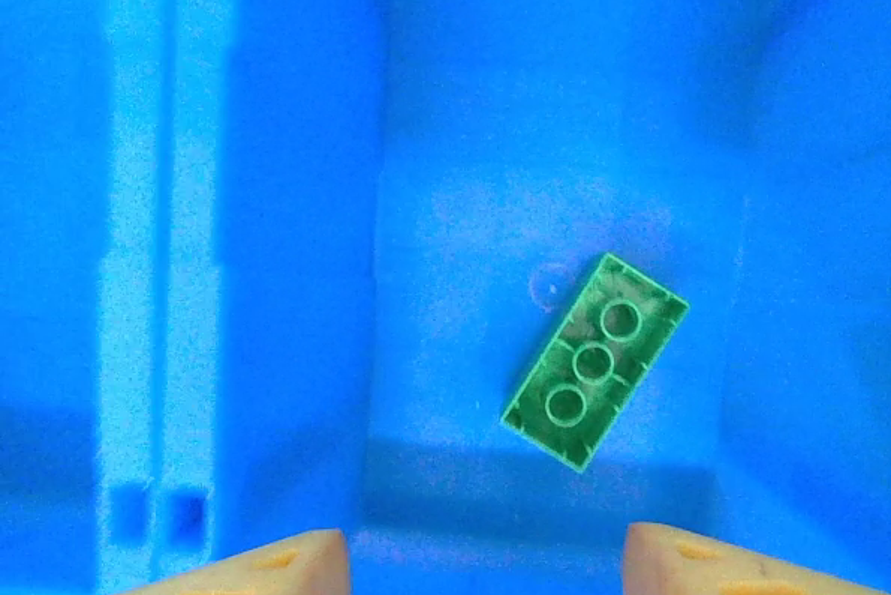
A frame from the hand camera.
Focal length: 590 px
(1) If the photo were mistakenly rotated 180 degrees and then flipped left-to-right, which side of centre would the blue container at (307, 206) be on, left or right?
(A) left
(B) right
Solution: (A)
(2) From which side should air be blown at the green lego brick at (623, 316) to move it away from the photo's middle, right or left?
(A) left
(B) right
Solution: (A)
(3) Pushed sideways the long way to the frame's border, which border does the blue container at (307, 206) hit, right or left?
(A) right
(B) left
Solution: (A)
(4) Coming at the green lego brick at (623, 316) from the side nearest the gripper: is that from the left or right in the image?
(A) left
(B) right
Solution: (A)
